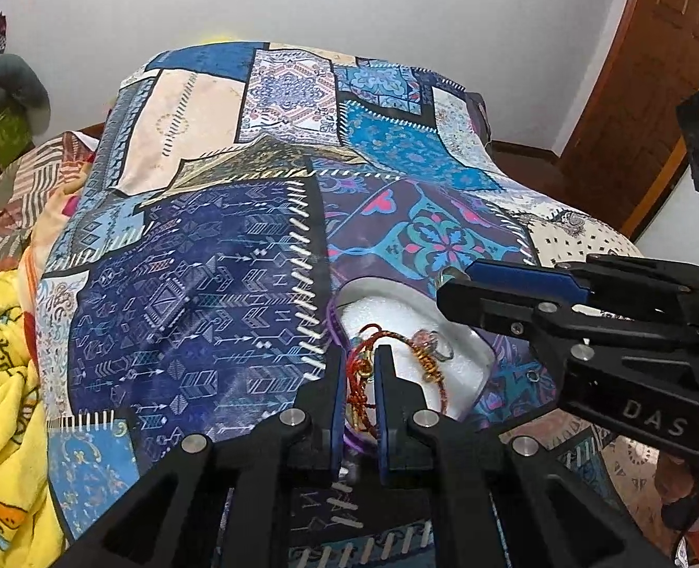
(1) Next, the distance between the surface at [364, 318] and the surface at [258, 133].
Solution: 0.395 metres
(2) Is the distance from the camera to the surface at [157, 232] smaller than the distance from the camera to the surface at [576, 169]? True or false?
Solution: true
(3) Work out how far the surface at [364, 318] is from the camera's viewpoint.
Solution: 0.181 metres
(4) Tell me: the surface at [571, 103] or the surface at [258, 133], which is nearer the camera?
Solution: the surface at [258, 133]
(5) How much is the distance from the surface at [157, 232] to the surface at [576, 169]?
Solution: 2.276 metres
